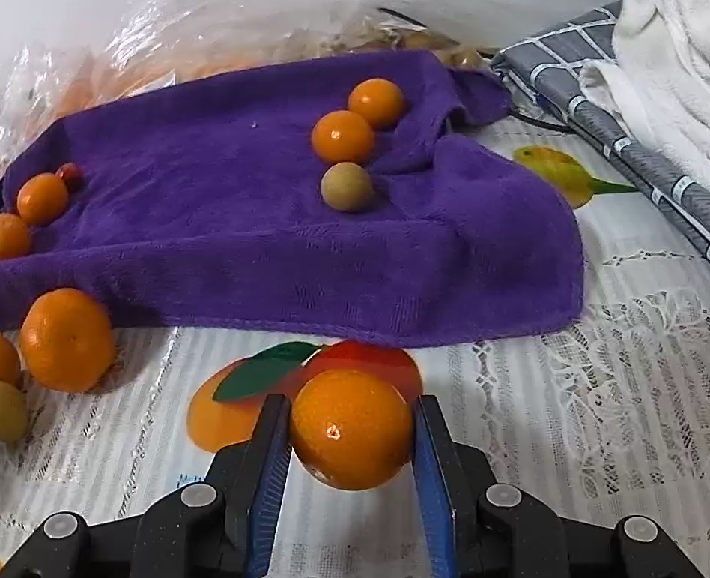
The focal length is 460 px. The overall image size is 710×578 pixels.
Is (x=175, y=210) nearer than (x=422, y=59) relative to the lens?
Yes

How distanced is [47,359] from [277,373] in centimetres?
9.1

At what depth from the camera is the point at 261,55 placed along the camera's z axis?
0.338m

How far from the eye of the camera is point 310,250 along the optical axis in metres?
0.159

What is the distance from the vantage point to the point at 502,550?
68 millimetres

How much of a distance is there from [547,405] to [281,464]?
8.9 cm

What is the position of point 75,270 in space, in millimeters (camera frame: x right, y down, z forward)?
(-122, -8, 176)

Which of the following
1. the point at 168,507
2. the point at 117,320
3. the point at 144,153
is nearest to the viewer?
the point at 168,507

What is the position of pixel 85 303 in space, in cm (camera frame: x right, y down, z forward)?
(-10.7, 0.6, 16.2)

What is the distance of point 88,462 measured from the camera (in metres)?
0.146

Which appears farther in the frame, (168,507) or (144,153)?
(144,153)

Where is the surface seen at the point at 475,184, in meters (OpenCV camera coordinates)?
(0.043, -0.037, 0.159)

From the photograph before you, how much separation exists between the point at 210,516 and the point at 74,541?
25 millimetres

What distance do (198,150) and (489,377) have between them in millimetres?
247

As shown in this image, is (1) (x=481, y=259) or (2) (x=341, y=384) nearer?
(2) (x=341, y=384)

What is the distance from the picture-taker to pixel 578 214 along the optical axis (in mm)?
203

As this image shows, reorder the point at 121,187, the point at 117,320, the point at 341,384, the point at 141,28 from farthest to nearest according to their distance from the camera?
the point at 141,28
the point at 121,187
the point at 117,320
the point at 341,384

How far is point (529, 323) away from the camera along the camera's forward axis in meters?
0.158

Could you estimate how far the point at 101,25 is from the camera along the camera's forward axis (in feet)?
1.275

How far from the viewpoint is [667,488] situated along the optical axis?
10.9 cm

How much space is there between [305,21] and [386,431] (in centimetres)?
33.2

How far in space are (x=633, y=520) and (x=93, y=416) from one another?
18.2 centimetres

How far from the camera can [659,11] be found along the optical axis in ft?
0.748
